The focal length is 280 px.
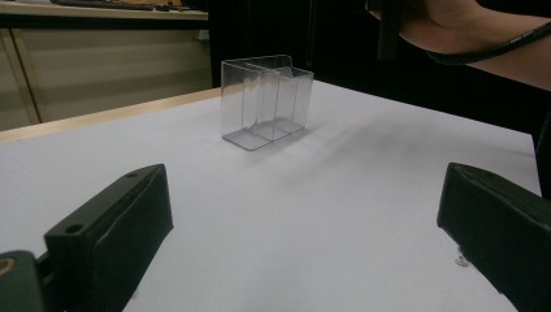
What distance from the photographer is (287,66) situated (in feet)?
1.239

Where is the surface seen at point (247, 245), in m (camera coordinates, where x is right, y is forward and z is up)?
(-0.022, 0.220, -0.069)

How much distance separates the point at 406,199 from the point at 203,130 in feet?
0.899

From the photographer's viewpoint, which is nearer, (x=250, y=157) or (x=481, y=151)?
(x=250, y=157)

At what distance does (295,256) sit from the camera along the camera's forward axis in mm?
214

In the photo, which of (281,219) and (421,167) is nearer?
(281,219)

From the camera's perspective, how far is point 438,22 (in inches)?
12.52

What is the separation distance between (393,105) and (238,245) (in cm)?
49.7

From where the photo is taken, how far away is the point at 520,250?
0.214 ft

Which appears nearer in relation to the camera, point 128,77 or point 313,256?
point 313,256

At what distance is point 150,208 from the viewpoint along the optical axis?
76 millimetres

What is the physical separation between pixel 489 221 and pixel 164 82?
1785 mm

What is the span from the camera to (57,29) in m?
1.171

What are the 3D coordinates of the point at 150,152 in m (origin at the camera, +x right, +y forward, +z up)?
(-0.147, 0.330, 0.004)

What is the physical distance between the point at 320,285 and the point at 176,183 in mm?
169

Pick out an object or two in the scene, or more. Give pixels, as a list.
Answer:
- clear box [264, 100]

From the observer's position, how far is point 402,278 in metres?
0.205

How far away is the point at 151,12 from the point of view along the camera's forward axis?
1.334 meters
